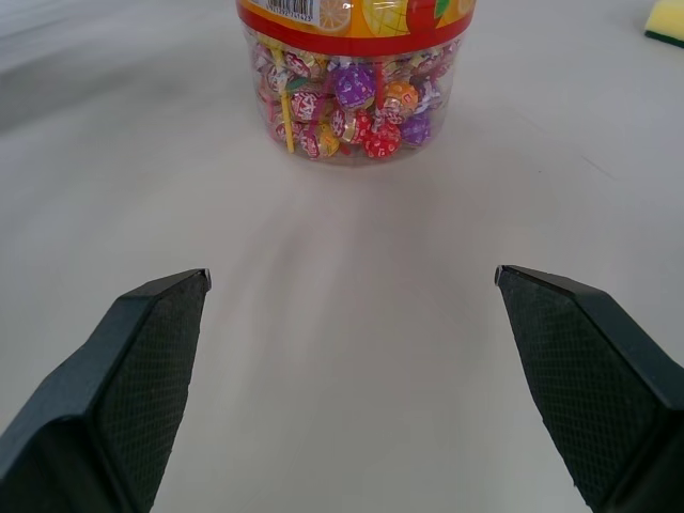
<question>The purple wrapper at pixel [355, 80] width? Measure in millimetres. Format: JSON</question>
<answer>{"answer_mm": 24}</answer>
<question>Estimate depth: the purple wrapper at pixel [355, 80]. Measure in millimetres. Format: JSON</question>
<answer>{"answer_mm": 236}</answer>
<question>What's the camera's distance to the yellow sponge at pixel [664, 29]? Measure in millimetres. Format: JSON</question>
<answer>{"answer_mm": 394}</answer>
